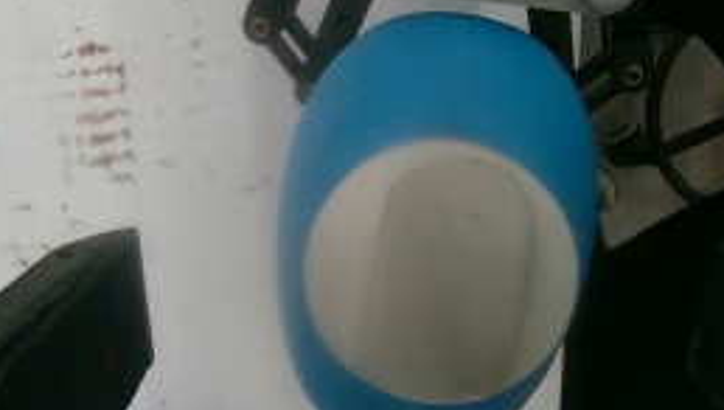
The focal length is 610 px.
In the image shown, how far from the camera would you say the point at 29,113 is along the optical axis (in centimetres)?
33.2

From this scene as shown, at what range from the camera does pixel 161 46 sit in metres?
0.33

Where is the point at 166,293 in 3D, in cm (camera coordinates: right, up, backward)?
(-11.6, -5.3, -36.0)

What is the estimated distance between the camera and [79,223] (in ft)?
1.13

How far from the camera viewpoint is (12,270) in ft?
1.14

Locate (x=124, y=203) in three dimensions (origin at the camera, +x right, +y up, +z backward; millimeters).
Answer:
(-136, 1, -347)

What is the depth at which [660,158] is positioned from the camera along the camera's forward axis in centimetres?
111.5

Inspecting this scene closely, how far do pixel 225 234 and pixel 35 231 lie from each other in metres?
0.11

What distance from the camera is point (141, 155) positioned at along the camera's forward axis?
1.118 feet

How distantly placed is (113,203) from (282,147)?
0.333ft

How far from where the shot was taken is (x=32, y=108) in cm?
33.2

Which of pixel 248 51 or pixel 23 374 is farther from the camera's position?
pixel 248 51

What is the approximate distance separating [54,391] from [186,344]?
0.31 metres

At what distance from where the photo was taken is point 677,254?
1.702 feet

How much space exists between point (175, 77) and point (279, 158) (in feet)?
0.23

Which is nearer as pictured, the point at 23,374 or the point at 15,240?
the point at 23,374

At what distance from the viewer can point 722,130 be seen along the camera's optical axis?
44.23 inches

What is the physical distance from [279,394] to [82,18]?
0.790 feet

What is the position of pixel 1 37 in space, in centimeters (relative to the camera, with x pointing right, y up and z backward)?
(-19.4, 9.0, -32.5)
